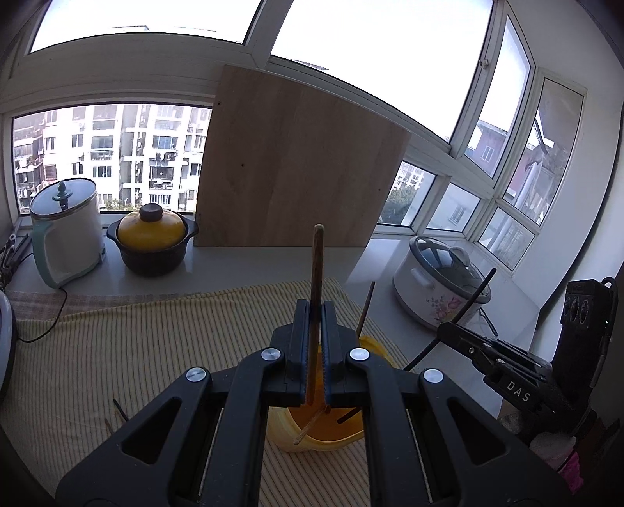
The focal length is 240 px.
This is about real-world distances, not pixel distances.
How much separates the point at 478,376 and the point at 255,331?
0.557m

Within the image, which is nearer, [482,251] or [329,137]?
[329,137]

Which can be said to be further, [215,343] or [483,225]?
[483,225]

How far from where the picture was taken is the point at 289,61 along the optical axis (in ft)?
1.473

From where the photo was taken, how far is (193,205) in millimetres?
571

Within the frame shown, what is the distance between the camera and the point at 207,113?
453 millimetres

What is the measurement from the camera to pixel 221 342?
0.346m

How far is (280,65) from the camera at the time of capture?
1.433 ft

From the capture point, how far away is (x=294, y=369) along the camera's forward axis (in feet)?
0.241

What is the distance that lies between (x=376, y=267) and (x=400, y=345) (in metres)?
0.297

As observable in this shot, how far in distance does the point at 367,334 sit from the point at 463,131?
3.141 feet

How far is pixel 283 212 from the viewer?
1.933 feet

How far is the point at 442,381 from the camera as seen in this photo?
6.1cm

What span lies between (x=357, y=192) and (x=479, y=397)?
2.108 feet

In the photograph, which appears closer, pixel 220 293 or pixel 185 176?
pixel 220 293

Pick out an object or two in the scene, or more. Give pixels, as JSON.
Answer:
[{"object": "brown wooden chopstick", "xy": [316, 273]}, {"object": "yellow holder", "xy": [319, 440]}]

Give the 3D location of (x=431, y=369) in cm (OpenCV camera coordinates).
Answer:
(4.1, 4.2, 6.7)

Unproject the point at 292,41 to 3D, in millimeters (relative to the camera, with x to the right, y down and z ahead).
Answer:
(-49, -501, 424)
